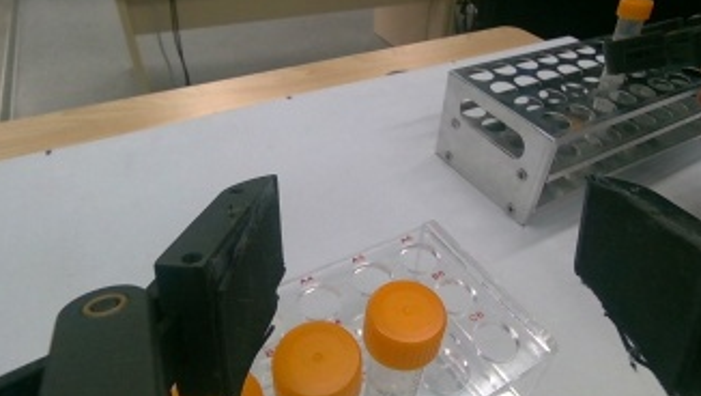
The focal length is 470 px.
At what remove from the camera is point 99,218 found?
31.8cm

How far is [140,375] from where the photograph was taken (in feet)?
0.18

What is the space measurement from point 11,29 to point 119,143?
2572 mm

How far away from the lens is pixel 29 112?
69.26 inches

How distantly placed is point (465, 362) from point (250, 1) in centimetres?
154.3

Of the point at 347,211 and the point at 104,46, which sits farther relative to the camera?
the point at 104,46

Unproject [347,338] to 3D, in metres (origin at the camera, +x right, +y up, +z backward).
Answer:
(-0.001, -0.033, -0.111)

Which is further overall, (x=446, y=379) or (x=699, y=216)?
(x=699, y=216)

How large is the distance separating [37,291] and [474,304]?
0.24 metres

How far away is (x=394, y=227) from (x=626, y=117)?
172mm

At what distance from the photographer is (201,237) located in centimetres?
7.6

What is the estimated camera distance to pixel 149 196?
1.103 ft

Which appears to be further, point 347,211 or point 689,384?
point 347,211

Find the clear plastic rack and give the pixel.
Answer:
[474, 315]

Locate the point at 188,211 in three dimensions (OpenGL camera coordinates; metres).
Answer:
(-0.109, -0.009, -0.324)

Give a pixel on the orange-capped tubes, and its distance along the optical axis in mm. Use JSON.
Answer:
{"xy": [401, 347], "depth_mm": 112}

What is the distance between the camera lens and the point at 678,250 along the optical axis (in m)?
0.07

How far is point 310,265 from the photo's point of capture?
11.38 inches

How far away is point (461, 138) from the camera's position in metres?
0.35
